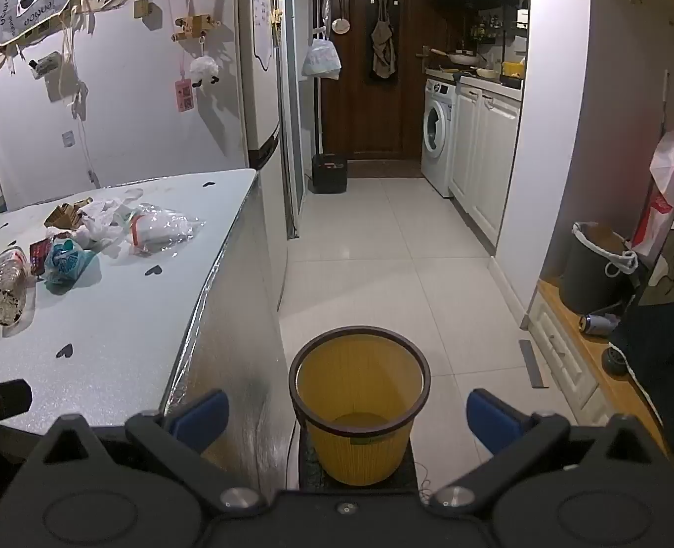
Tell me how far it is between the surface at (306, 264) and the surface at (528, 178). Roughly is fine. Tell me briefly.
Answer:
Around 4 ft.
Tell me how far it is between the surface at (442, 322) and the surface at (294, 154). Roughly is fine. Tell me briefly.
Answer:
Around 4 ft.
Tell me how far it is between the surface at (195, 320) and the surface at (631, 267). Roughly is fine. Tell me briefly.
Answer:
Around 4 ft.
camera to the surface at (368, 46) distance pls
Roughly is fine. Tell me briefly.
Answer:
Roughly 9 ft from the viewpoint.
At what distance from the camera does the surface at (528, 178) appear? Roughly is fine. Tell me briefly.
Answer:
It's about 4 ft away.
What's the camera's distance to the surface at (631, 267)? Roughly is fine. Tell me briefly.
Answer:
Its depth is about 3 ft.
